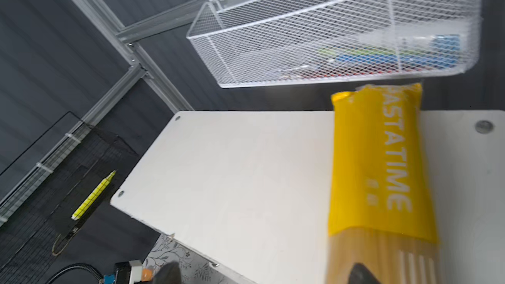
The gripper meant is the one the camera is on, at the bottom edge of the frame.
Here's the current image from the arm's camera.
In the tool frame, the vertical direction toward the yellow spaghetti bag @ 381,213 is down.
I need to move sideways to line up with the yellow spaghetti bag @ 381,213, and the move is 7.8 centimeters right.
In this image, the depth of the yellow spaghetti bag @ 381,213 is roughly 17.8 centimeters.
